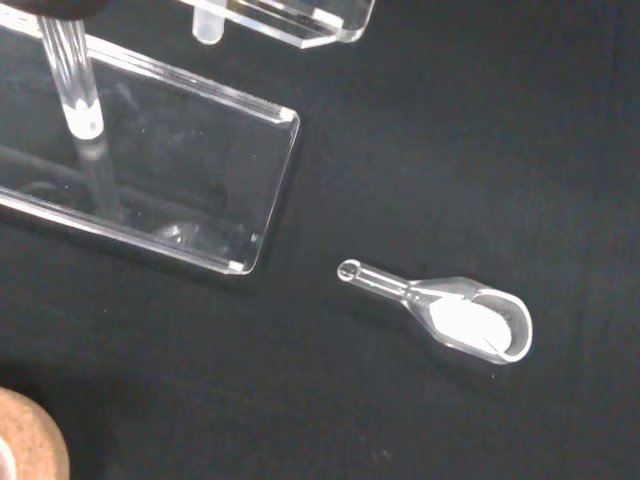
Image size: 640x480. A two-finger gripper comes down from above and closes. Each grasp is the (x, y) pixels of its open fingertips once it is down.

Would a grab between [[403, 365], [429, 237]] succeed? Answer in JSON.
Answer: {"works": false, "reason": "slips"}

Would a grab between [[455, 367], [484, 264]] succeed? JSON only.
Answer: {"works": true}

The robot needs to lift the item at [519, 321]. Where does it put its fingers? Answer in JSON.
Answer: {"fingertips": [[436, 377], [502, 257]]}

